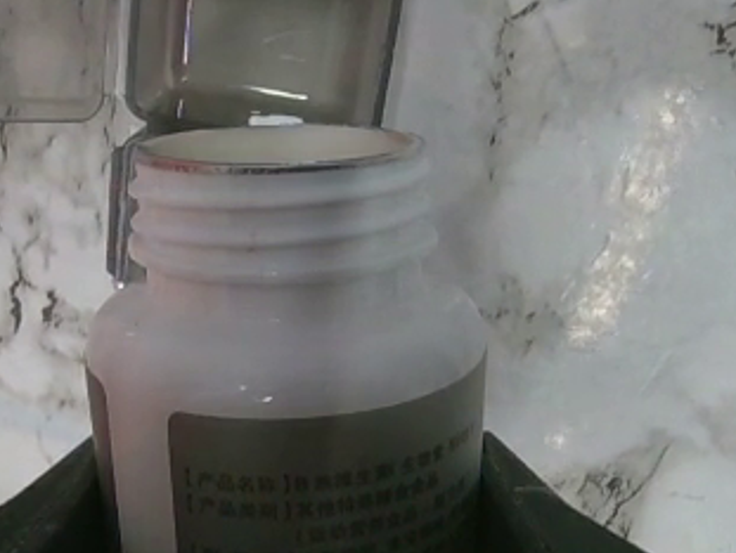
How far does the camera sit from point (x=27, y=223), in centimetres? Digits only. 17.0
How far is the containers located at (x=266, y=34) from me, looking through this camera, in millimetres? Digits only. 141
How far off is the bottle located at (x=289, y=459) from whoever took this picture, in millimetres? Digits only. 95
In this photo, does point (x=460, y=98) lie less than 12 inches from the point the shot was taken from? yes
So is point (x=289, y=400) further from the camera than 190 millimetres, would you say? no
